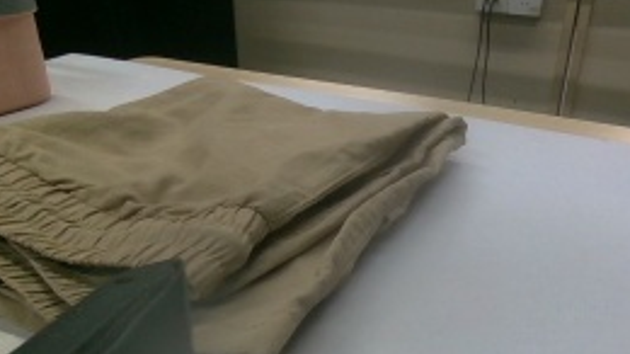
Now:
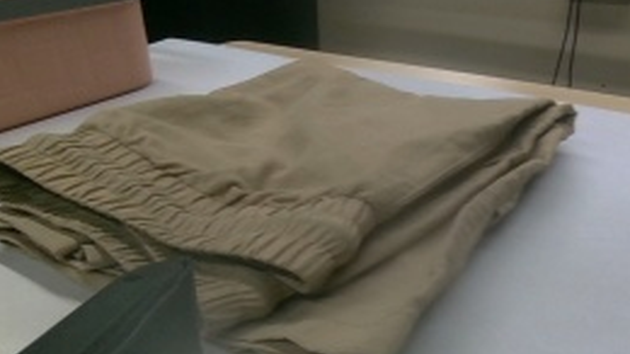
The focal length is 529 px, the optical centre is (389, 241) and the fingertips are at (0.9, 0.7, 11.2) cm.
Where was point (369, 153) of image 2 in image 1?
[267, 166]
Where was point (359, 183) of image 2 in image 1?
[251, 193]
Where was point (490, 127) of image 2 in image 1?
[382, 138]
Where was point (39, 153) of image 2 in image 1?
out of view
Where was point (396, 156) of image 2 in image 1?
[288, 167]
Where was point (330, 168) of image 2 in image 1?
[229, 181]
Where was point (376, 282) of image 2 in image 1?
[268, 287]
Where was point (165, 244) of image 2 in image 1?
[52, 259]
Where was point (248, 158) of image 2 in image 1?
[146, 173]
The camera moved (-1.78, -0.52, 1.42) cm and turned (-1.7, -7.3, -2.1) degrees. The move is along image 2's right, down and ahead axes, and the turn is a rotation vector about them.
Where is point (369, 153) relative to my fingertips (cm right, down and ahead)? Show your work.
Same point in image 1: (267, 166)
Lens distortion: small
With the camera's turn undone = (267, 166) rotated by (1.7, 7.3, 2.1) degrees = (339, 148)
Parallax in x = 339 - 369 = -30 px
Pixels from centre = 339 - 389 = -50 px
Depth = (focal length * move right - pixels from centre * move ahead) / parallax = (529 * (-1.78) - (-50) * 1.42) / (-30) = (-941.62 - (-71)) / (-30) = -870.62 / (-30) = 29.0 cm
Right of the camera = (x - centre x) * depth / focal length = (369 - 389) * 29.0 / 529 = -1.1 cm
Down from the camera = (y - centre y) * depth / focal length = (153 - 241) * 29.0 / 529 = -4.8 cm
Offset = (right, down, depth) - fingertips = (-1.1, -4.8, 29.0) - (0.9, 0.7, 11.2) = (-2.0, -5.5, 17.8) cm
Would the fingertips close on that exact spot? no
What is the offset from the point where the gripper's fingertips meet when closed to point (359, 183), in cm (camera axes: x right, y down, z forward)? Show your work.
Same point in image 1: (251, 193)
Lens distortion: small
With the camera's turn undone = (251, 193) rotated by (1.7, 7.3, 2.1) degrees = (323, 175)
Parallax in x = 323 - 359 = -36 px
Pixels from centre = 323 - 389 = -66 px
Depth = (focal length * move right - pixels from centre * move ahead) / parallax = (529 * (-1.78) - (-66) * 1.42) / (-36) = (-941.62 - (-93.72)) / (-36) = -847.9 / (-36) = 23.6 cm
Right of the camera = (x - centre x) * depth / focal length = (359 - 389) * 23.6 / 529 = -1.3 cm
Down from the camera = (y - centre y) * depth / focal length = (183 - 241) * 23.6 / 529 = -2.6 cm
Offset = (right, down, depth) - fingertips = (-1.3, -2.6, 23.6) - (0.9, 0.7, 11.2) = (-2.2, -3.3, 12.4) cm
Would the fingertips close on that exact spot? no
